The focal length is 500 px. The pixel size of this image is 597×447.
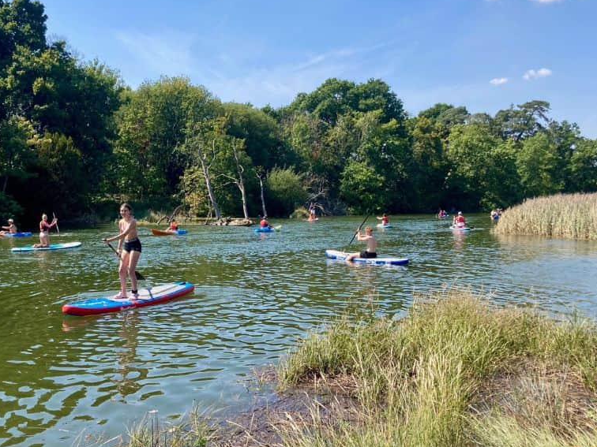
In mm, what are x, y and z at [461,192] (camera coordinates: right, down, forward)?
(22409, -4259, 70352)

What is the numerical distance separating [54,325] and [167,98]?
48.9 m

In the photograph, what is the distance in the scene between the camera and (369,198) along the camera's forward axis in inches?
2393

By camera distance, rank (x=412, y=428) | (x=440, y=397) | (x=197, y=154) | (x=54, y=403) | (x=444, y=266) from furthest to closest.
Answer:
(x=197, y=154), (x=444, y=266), (x=54, y=403), (x=440, y=397), (x=412, y=428)

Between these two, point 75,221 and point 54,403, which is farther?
point 75,221

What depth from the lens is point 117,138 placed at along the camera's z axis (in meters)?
49.0

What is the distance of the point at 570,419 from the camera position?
467cm

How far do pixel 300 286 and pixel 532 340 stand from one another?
728cm

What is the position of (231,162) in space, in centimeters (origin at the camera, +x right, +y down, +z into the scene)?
(-687, -633, 5118)

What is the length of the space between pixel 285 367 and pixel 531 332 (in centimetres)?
360

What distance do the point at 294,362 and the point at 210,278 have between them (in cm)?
874

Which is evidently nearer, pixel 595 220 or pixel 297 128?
pixel 595 220

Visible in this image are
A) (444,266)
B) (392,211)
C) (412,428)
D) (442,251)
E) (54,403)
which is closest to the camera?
(412,428)

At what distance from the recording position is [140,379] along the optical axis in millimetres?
6674

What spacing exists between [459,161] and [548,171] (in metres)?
16.7

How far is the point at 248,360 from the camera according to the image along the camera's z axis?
7501 millimetres

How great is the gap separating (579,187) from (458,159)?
2216 centimetres

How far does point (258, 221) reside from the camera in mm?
47089

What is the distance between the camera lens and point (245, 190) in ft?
173

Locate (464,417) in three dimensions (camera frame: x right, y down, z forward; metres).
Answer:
(1.44, 1.68, 4.44)

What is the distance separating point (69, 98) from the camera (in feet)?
143

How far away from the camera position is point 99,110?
45.9m

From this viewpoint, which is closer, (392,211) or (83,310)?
(83,310)
